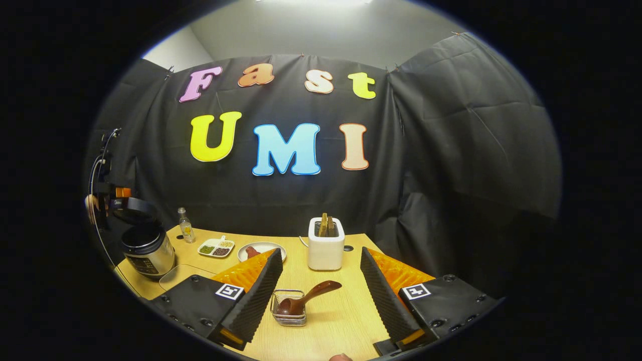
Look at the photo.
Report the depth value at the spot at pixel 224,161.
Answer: 741 mm or so.
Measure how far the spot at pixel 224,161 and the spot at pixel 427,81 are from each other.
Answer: Best guess: 1311 mm.
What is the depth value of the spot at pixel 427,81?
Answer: Depth: 614 mm.
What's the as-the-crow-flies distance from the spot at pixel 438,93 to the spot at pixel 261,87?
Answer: About 1035 mm.
